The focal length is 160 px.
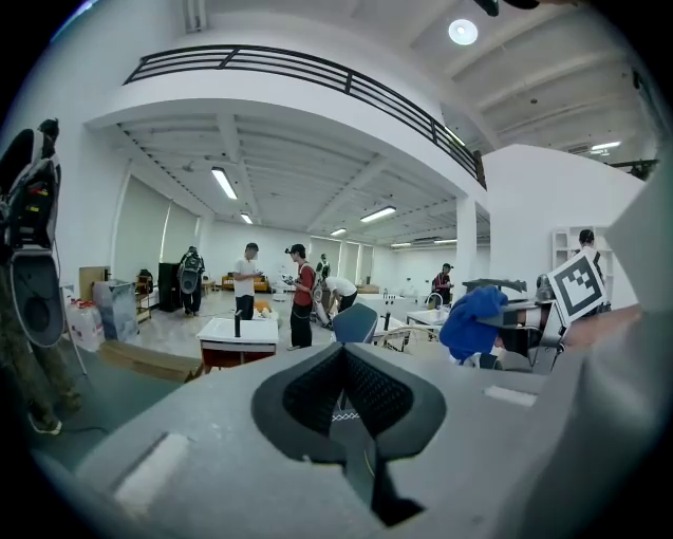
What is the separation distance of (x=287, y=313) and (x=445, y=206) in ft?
14.437

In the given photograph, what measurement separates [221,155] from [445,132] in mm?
3814

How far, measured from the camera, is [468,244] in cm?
198.2

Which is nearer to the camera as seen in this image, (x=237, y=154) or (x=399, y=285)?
(x=237, y=154)

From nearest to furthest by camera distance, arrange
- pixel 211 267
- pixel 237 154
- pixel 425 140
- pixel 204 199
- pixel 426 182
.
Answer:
pixel 425 140
pixel 237 154
pixel 426 182
pixel 204 199
pixel 211 267

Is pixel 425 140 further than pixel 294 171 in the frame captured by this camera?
No

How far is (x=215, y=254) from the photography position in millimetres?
4680

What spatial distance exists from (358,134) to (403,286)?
493.3 centimetres

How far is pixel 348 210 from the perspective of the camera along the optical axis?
4.149 metres

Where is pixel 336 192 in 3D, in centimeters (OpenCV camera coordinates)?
(-0.4, -160.3, 314.2)

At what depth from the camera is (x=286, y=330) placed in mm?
2992

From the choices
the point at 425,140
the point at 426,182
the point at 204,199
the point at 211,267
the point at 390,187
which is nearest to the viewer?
the point at 425,140

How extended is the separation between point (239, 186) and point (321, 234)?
10.031 ft

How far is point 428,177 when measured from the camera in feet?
5.740

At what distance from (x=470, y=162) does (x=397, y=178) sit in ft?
6.294

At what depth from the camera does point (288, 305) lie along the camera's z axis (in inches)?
178.16

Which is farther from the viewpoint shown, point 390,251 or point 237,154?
point 390,251

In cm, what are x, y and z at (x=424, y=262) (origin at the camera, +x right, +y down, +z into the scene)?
(303.1, -23.2, 510.4)

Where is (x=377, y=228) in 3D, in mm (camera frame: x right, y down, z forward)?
(1266, -1255, 4738)

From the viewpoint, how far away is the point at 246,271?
7.371ft

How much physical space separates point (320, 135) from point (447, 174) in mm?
1709

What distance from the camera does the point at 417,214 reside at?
3.472 metres

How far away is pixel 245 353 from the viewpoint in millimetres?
1228
